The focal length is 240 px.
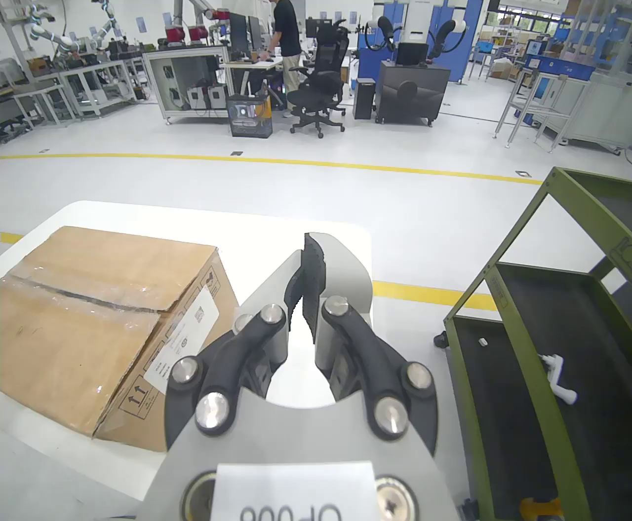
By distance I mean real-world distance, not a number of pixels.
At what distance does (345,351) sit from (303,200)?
1673 millimetres

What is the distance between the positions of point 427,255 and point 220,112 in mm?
2966

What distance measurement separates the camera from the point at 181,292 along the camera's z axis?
0.833ft

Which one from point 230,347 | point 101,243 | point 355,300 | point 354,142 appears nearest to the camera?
point 230,347

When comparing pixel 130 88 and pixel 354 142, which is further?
pixel 130 88

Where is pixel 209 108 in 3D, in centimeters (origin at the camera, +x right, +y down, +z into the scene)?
(-118.6, -184.7, 295.7)

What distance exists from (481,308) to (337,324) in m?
1.256

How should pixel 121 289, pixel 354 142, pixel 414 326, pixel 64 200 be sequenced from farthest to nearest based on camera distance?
1. pixel 354 142
2. pixel 64 200
3. pixel 414 326
4. pixel 121 289

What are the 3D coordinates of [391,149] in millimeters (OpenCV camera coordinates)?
(851, -1008, 2251)

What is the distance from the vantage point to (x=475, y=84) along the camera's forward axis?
13.662ft

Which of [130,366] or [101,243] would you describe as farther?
[101,243]

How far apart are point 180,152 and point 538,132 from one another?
3.950 meters

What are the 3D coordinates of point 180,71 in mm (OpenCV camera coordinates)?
(-1539, -2309, 2891)

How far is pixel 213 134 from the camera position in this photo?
258.3 cm

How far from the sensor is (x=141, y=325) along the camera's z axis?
0.749ft

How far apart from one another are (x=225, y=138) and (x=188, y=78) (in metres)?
1.336

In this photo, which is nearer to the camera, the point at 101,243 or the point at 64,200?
the point at 101,243

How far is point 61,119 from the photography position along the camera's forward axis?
11.262 ft

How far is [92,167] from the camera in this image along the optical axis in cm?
219.5

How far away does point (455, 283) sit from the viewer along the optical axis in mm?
1174

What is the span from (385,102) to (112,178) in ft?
9.618

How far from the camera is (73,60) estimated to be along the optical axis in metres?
3.164

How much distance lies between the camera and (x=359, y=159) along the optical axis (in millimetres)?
2117
